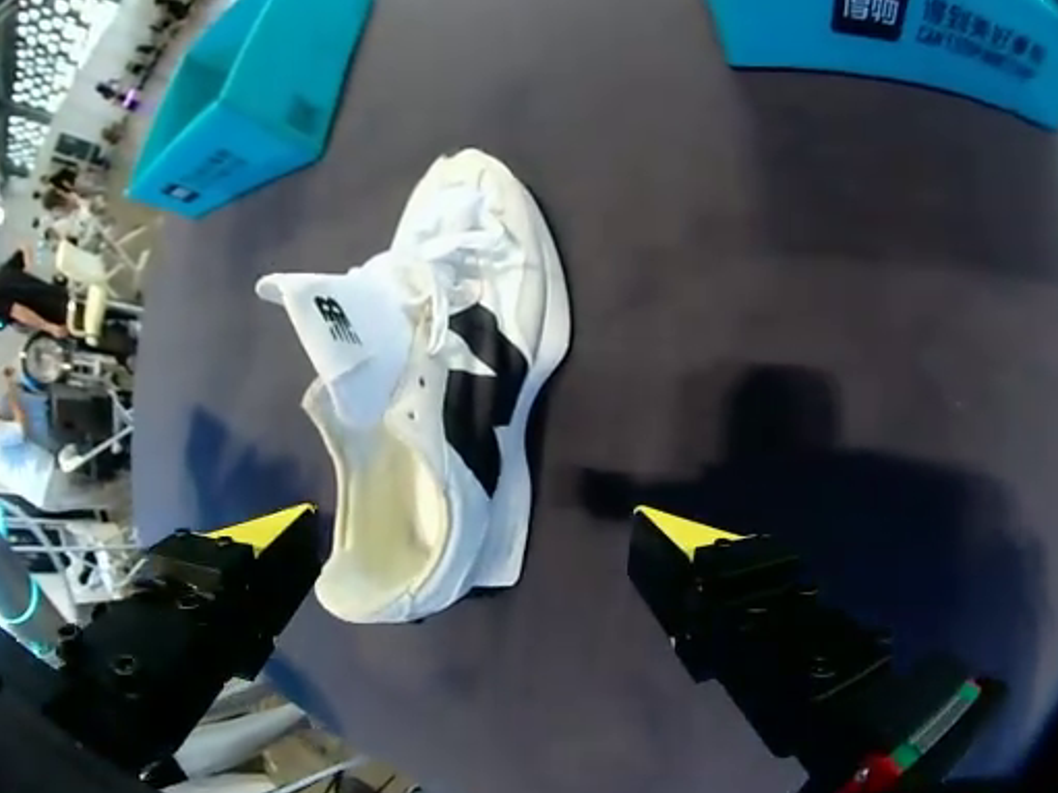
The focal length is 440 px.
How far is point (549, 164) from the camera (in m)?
0.285
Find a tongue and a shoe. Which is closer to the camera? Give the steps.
Tongue: at (353, 328), depth ≈ 16.6 cm
Shoe: at (435, 342), depth ≈ 19.9 cm
Depths: 16.6 < 19.9
Answer: tongue
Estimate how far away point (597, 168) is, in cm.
26.6
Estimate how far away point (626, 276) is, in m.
0.250
